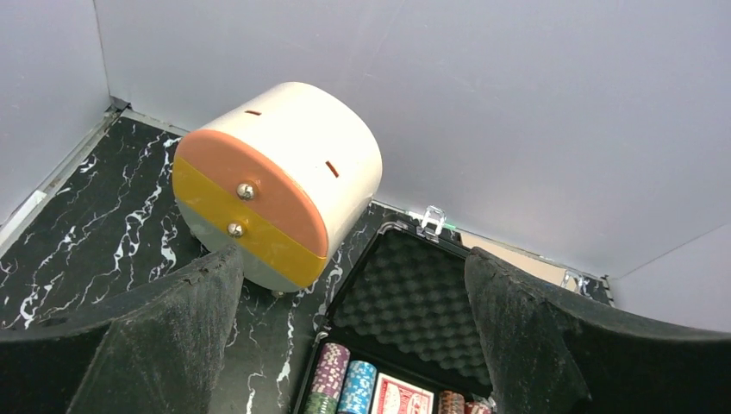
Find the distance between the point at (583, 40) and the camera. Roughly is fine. 20 in
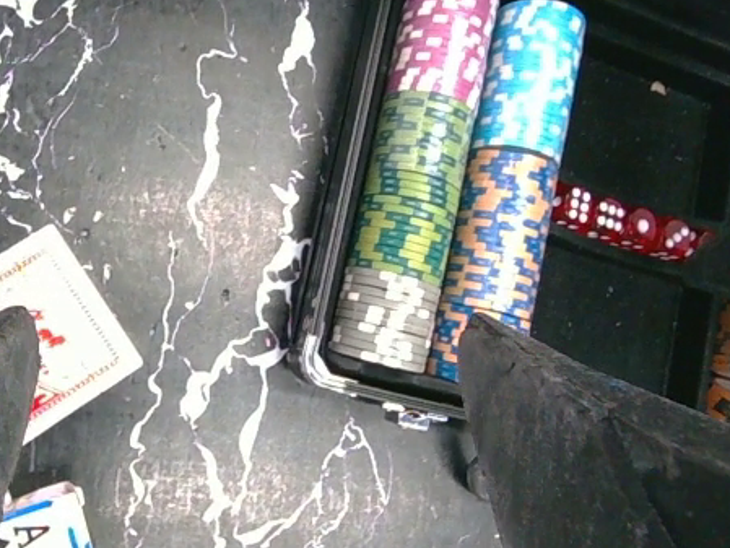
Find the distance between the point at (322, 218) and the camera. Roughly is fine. 12 in
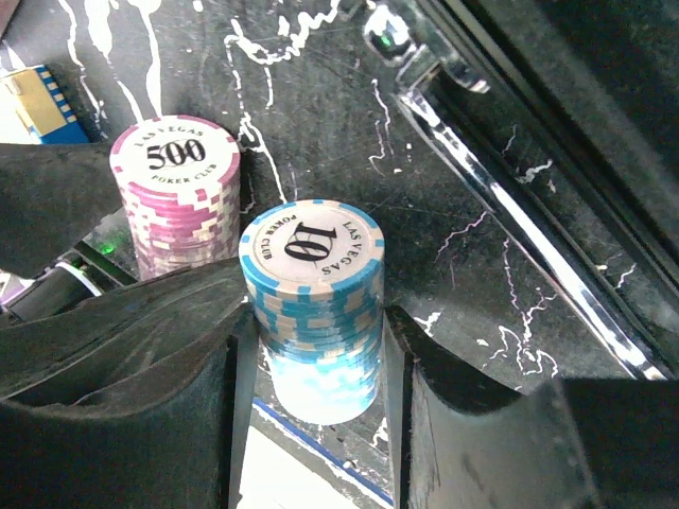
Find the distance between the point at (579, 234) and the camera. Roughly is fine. 4 in
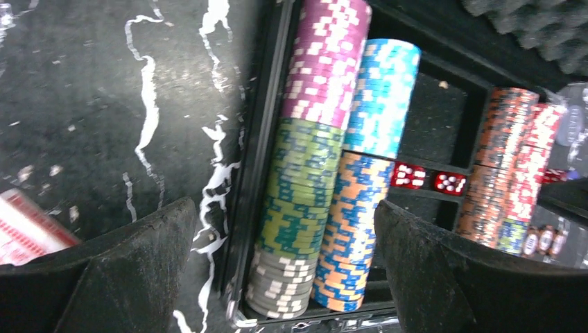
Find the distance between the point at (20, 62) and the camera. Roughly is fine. 5 in
